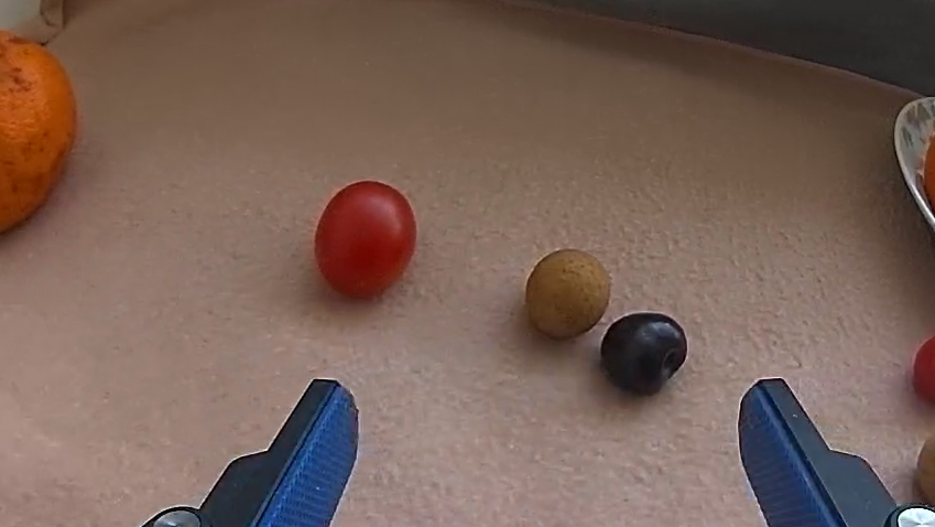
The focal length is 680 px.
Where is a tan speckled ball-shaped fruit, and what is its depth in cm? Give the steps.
Position in the image: (564, 288)
Opposite edges: (568, 249), (568, 339)
Size in the image = 339 - 249 = 90 px
Real size ≈ 2.6 cm
Depth = focal length × real size / size in the image = 680 × 2.6 / 90 = 19.6 cm
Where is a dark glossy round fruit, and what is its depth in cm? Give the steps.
Position in the image: (644, 347)
Opposite edges: (612, 382), (671, 318)
Size in the image = √((671 - 612)² + (382 - 318)²) = 87 px
Real size ≈ 2.5 cm
Depth = focal length × real size / size in the image = 680 × 2.5 / 87 = 19.5 cm
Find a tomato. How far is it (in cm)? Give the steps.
Position in the image: (369, 218)
Opposite edges: (338, 292), (391, 186)
Size in the image = √((391 - 338)² + (292 - 186)²) = 119 px
Real size ≈ 3.4 cm
Depth = focal length × real size / size in the image = 680 × 3.4 / 119 = 19.4 cm
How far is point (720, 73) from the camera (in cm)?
33.1
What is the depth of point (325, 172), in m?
0.226
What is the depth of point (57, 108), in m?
0.177
